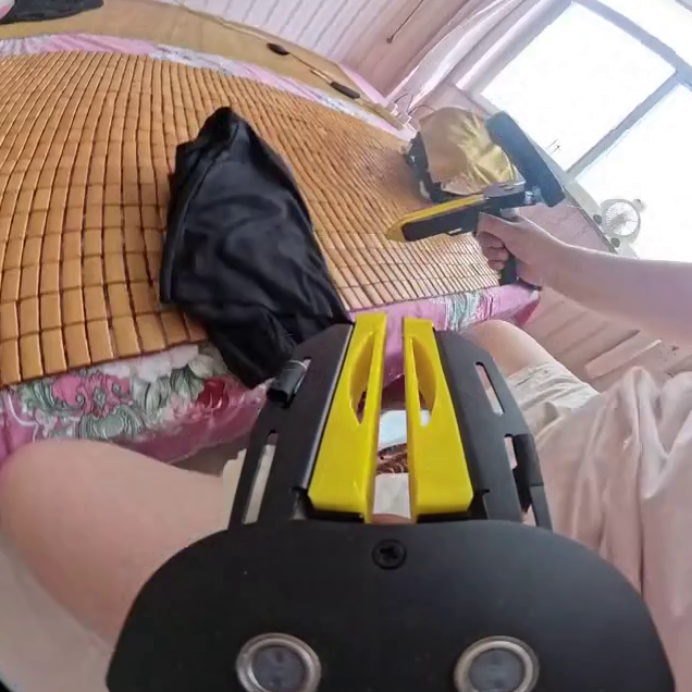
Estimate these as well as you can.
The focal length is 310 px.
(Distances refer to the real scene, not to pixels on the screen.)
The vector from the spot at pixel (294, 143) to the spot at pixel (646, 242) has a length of 2.65 m.
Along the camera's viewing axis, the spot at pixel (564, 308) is 1.98 m out.
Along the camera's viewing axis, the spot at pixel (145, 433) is 0.38 m out.
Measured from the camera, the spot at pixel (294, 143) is 0.85 m away.
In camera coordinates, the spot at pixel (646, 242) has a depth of 1.55 m.
